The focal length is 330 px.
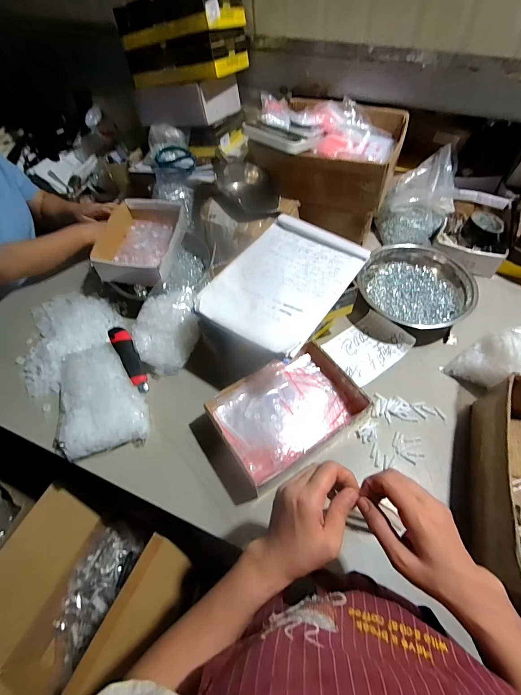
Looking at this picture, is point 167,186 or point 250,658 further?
point 167,186

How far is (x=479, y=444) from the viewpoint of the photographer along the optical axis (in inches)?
22.70

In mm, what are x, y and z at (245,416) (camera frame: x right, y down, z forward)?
(-28, 124, 601)

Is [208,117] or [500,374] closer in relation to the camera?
[500,374]

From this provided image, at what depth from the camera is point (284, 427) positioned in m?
0.577

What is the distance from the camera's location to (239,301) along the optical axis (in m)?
0.609

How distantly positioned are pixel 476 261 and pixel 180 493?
33.23 inches

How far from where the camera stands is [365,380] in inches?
27.02

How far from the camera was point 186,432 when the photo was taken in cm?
63.6

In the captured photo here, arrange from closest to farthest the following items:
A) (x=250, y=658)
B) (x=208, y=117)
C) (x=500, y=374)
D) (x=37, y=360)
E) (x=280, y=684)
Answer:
(x=280, y=684)
(x=250, y=658)
(x=500, y=374)
(x=37, y=360)
(x=208, y=117)

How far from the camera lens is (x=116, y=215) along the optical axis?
2.745 ft

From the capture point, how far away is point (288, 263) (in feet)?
2.149

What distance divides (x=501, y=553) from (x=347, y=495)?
0.832ft

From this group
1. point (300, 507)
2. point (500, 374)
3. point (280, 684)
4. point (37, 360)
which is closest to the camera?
point (280, 684)

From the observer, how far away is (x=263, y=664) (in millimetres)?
247

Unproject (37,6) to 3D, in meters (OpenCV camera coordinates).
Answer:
(-0.688, -1.050, 1.028)

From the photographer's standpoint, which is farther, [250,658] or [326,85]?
[326,85]

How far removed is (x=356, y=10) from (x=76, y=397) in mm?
997

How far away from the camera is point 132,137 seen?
1.011 m

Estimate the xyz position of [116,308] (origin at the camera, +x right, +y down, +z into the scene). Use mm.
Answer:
(-351, -96, 812)

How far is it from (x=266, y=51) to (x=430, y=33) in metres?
0.379

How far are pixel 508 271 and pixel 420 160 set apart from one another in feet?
1.319

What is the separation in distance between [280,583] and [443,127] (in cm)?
109.4
